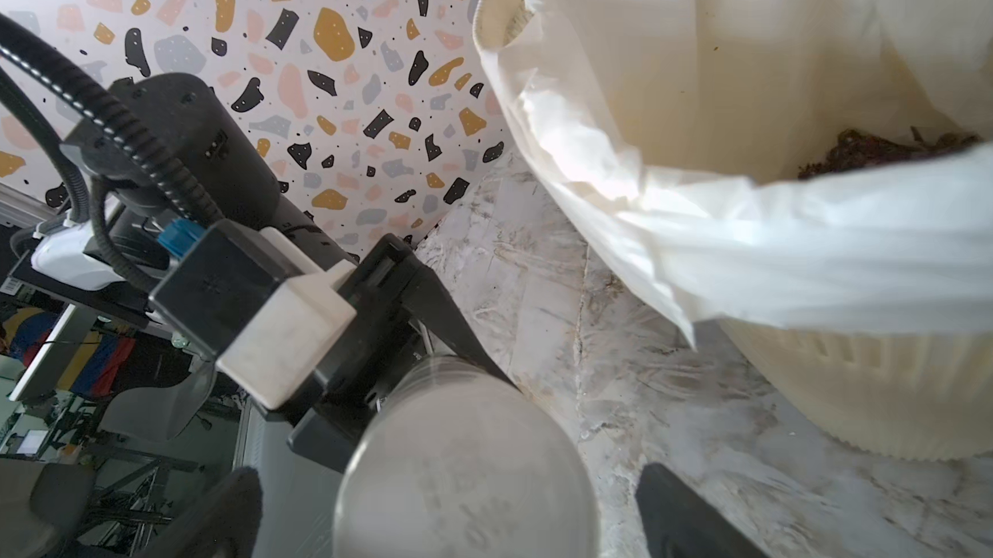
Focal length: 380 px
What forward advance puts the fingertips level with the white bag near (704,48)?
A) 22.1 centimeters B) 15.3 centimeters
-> A) 22.1 centimeters
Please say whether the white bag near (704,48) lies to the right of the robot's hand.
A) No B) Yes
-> B) Yes
